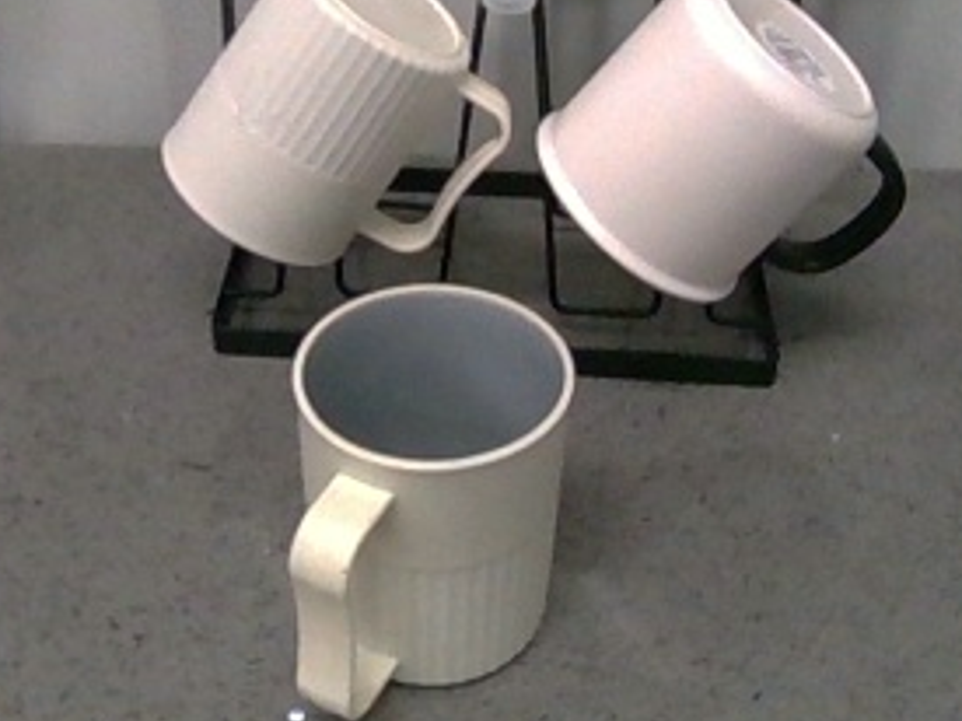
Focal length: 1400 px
(1) depth from camera for the cup at (435, 383)
A rough figure will do.
Solution: Around 46 centimeters.
(2) what length is the cup at (435, 383)
A rough figure will do.
Solution: Around 12 centimeters.
(3) What's the distance to the rack at (512, 239) from the camera position? A rough figure will do.
Solution: Around 64 centimeters.
